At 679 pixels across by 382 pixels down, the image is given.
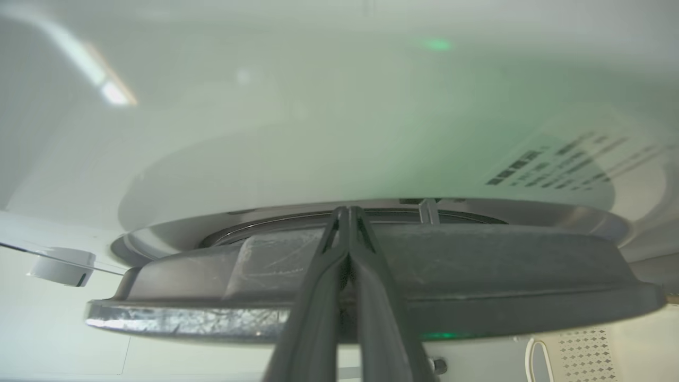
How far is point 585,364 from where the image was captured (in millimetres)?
317

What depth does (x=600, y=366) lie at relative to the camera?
32.1 cm
